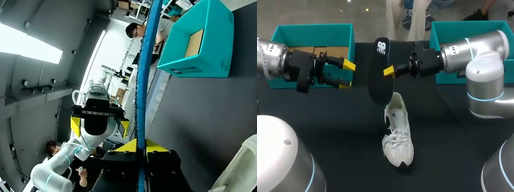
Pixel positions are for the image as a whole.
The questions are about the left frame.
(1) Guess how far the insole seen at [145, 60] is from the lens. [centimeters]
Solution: 7.5 cm.
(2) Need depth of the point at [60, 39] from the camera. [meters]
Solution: 3.030 m.
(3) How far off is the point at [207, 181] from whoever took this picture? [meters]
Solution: 0.204 m.
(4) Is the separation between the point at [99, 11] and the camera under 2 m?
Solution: No.
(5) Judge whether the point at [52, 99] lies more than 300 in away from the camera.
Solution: No.
